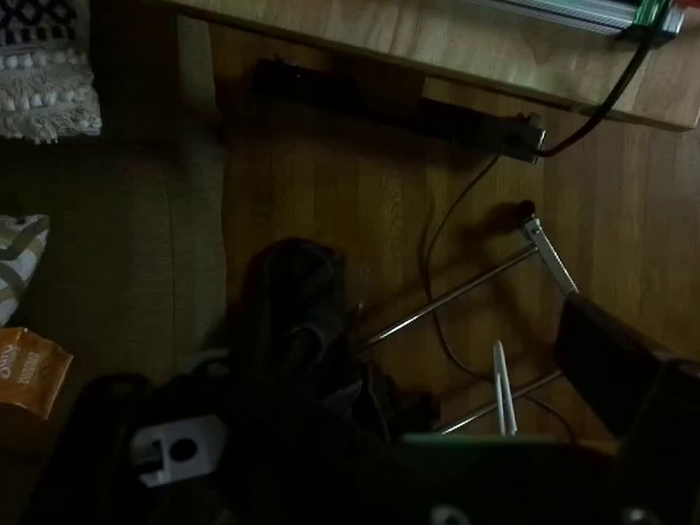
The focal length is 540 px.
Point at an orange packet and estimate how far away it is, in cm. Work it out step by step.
Pixel: (22, 365)
Edge pixels: (6, 402), (35, 334)
Size in the image = sqrt((35 - 6)^2 + (402 - 334)^2) = 74 px
True size ≈ 13.0 cm
Depth = focal length * true size / size in the image = 540 * 13.0 / 74 = 94.9 cm
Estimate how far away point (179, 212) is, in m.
0.956
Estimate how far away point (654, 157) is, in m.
1.151
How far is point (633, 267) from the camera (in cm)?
118.4
